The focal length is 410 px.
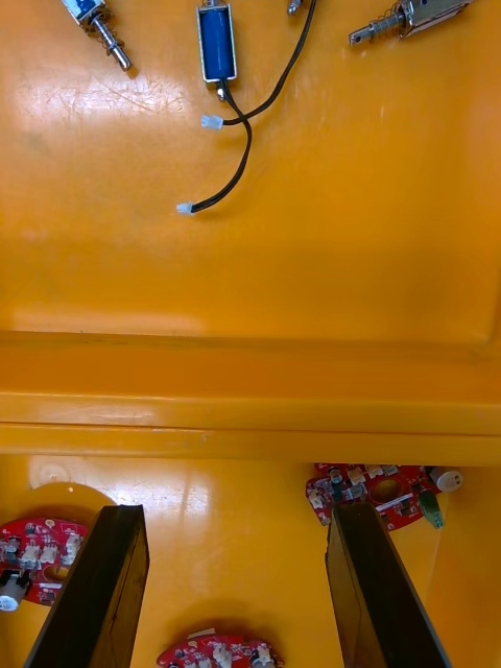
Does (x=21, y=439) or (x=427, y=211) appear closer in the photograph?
(x=21, y=439)

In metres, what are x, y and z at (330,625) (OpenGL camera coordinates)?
(0.064, -0.217, -0.291)

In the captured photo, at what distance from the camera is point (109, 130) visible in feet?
0.661

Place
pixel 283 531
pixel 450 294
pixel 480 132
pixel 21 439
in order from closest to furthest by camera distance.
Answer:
pixel 21 439 < pixel 480 132 < pixel 450 294 < pixel 283 531

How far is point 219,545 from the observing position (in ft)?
0.885

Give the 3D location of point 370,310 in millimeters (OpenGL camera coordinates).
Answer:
(72, 8, -228)

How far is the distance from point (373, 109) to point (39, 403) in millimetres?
206

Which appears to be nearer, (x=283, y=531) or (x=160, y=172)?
(x=160, y=172)

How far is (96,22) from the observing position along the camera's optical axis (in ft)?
0.587

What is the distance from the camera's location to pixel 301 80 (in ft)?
0.641

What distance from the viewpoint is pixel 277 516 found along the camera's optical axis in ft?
0.865

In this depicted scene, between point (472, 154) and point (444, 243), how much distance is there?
0.045m

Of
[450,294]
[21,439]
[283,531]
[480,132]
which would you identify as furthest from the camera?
[283,531]

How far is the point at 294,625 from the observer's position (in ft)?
0.955

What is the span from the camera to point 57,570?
0.264 m

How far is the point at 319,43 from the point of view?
0.626 ft

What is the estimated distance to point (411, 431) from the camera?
17.7cm

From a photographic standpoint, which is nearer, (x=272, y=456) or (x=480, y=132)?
(x=272, y=456)

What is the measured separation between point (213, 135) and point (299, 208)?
0.056 metres

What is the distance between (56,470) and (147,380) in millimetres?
118

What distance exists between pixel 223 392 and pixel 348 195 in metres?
0.120

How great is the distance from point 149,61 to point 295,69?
2.74 inches

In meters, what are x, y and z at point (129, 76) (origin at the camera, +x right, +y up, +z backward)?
(-0.053, 0.118, -0.194)
